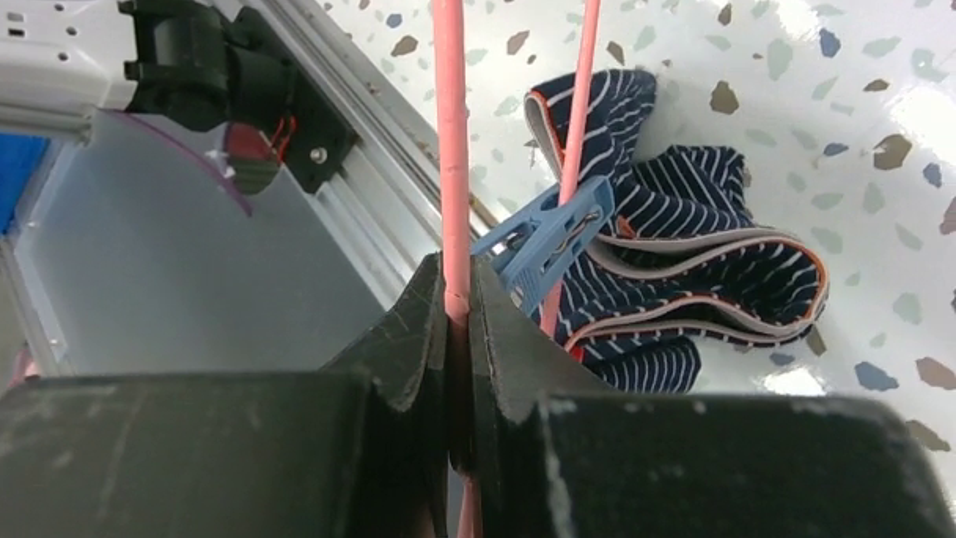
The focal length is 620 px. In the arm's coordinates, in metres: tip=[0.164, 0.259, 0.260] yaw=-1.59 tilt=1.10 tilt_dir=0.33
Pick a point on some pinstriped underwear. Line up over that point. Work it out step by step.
Pinstriped underwear: pixel (684, 252)
Spot straight below the gripper: (704, 266)
Offset right in the picture ≈ 0.013 m (as if seen from straight overhead; perspective puts the point's pixel left of the landing spot)
Offset up in the picture ≈ 0.007 m
Picture right, in the arm's axes = (cos(yaw), sin(yaw)) = (cos(-1.59), sin(-1.59)) = (-0.019, -1.000)
Picture up, in the arm's axes = (-sin(yaw), cos(yaw)) = (1.000, -0.019)
Move = offset right × picture right + offset up × picture up = 0.013 × (-0.019, -1.000) + 0.007 × (1.000, -0.019) = (0.007, -0.013) m
Target = tip + move = (0.164, 0.259) + (0.007, -0.013) = (0.171, 0.246) m
Distance to move = √(0.007² + (-0.013)²) = 0.015 m
Lined up already (within 0.02 m)? 0.015 < 0.02, so yes
